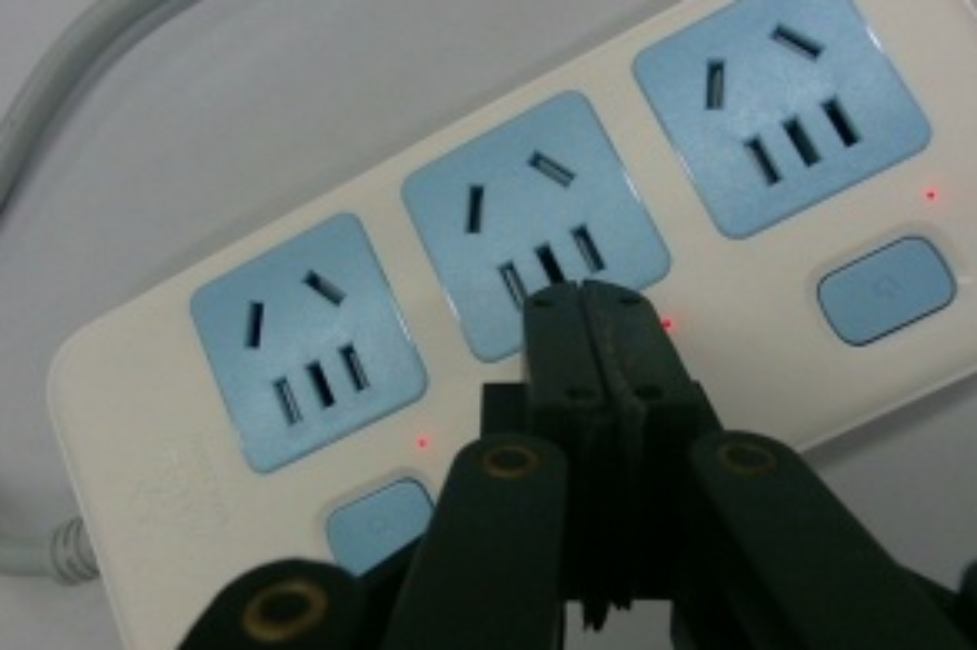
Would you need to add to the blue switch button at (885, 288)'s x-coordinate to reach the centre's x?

No

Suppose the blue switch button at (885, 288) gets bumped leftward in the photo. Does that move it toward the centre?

Yes

